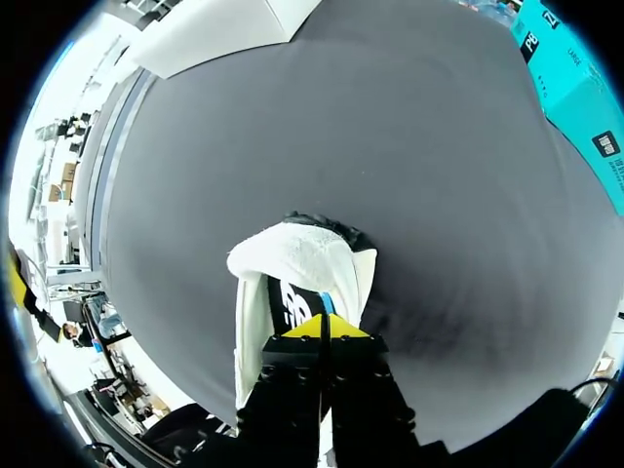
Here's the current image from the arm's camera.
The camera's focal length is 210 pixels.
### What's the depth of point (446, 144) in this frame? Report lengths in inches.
6.3 in

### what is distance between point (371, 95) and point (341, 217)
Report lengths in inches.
5.5 in

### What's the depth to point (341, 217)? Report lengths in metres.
0.186 m

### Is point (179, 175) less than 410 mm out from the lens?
Yes

